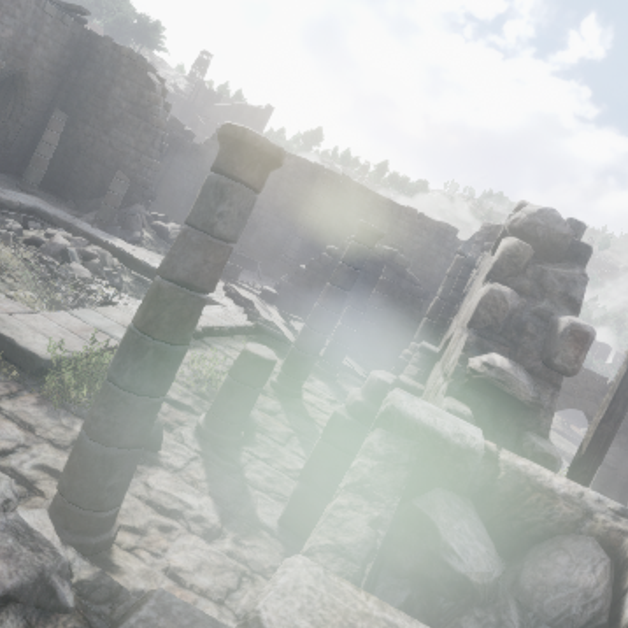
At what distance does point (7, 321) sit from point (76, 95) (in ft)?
63.8

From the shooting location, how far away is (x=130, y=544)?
5759mm

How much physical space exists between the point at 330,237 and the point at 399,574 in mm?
29986

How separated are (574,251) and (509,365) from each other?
1911 millimetres

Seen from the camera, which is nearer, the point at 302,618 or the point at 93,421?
the point at 302,618

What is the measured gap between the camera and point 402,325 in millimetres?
21219

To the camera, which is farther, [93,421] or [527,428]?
[93,421]

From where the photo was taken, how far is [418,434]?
2452mm

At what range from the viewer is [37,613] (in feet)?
7.46

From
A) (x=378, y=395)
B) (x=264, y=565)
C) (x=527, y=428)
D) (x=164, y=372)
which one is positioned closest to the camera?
(x=527, y=428)

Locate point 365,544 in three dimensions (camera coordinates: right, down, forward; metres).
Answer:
(0.18, 0.77, 1.95)

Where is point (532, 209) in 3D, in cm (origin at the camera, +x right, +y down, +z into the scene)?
(197, -94, 484)

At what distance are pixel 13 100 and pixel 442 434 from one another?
85.3ft

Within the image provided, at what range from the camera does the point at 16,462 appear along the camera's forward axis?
617cm

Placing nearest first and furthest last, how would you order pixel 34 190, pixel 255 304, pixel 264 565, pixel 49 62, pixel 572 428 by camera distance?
pixel 264 565
pixel 255 304
pixel 34 190
pixel 49 62
pixel 572 428

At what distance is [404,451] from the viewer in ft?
7.83

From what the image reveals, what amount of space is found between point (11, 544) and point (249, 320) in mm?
13278

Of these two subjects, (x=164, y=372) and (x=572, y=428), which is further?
(x=572, y=428)

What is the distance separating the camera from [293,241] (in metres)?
31.6

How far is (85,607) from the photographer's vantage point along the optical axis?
241 centimetres

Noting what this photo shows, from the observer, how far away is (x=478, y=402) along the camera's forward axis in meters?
3.80

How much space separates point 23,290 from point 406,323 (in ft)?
44.5

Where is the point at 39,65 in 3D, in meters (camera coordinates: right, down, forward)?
(-11.02, -10.12, 22.83)
